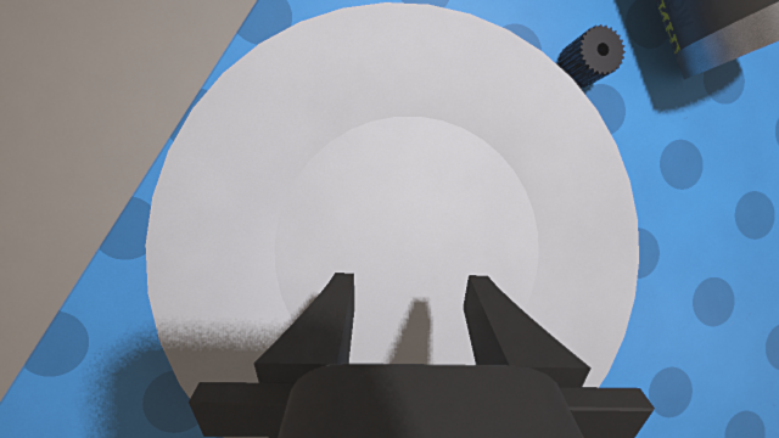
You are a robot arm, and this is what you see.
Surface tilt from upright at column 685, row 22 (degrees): 13 deg
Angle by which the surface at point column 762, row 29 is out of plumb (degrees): 29 deg
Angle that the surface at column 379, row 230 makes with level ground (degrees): 0 deg
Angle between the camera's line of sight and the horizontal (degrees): 82 deg
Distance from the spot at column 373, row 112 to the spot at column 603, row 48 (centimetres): 12 centimetres
